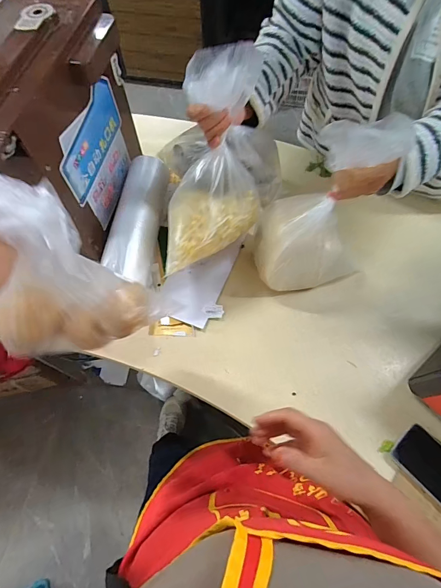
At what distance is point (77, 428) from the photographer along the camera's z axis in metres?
1.305

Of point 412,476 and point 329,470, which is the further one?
point 412,476

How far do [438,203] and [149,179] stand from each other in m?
0.637

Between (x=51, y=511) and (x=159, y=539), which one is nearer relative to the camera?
(x=159, y=539)

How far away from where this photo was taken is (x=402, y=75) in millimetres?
585

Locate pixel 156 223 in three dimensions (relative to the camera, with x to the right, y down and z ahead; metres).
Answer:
(-0.138, -0.154, 0.737)

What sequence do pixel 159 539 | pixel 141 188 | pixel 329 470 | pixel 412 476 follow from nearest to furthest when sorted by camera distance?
pixel 329 470 < pixel 159 539 < pixel 412 476 < pixel 141 188

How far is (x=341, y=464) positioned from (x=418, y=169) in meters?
0.428

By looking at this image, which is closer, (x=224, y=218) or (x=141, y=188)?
(x=224, y=218)

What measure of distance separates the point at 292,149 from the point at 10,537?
1.518m

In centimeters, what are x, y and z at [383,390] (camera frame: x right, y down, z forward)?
(30.1, 17.7, 62.7)

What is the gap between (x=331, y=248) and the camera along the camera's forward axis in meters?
0.609

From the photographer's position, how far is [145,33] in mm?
1984

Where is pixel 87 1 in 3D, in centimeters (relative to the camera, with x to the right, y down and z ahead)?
(-22.4, -49.3, 57.3)

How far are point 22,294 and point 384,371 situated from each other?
2.020ft

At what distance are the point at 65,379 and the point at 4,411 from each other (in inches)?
9.14

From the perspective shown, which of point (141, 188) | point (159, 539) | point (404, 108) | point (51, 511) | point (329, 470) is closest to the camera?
point (329, 470)

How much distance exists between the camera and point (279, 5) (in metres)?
0.642

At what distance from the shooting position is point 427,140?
19.19 inches

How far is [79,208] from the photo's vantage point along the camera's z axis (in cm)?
61.9

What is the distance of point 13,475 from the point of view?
3.987ft

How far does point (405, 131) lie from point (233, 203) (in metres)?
0.291

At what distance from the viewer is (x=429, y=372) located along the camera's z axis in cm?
54.3
